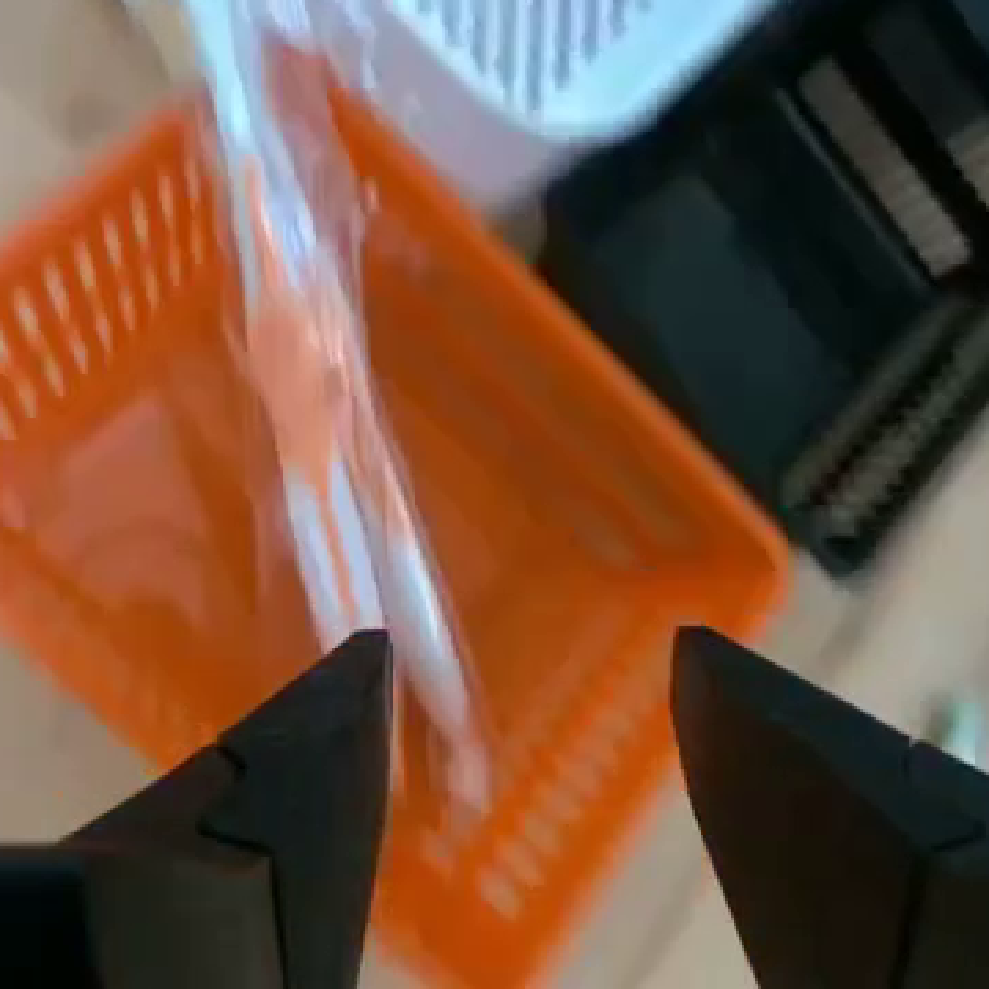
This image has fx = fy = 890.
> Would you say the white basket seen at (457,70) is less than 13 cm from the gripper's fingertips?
Yes
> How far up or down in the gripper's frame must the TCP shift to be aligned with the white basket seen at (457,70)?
Up 7.2 cm
